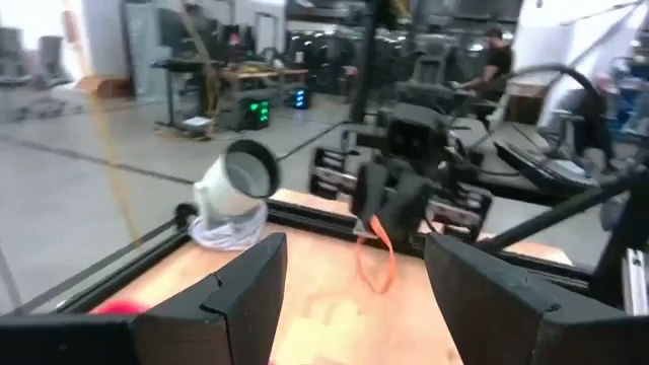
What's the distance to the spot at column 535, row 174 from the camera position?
It's roughly 0.92 m from the lens.
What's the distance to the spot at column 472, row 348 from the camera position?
It's roughly 0.08 m from the lens.
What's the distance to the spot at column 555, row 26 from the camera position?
It's roughly 4.48 m from the lens.
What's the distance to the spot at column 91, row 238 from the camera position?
It's roughly 2.05 m from the lens.
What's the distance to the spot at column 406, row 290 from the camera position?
It's roughly 0.53 m from the lens.
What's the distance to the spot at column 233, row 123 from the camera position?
It's roughly 4.78 m from the lens.
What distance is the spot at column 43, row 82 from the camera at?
I'd say 4.57 m.
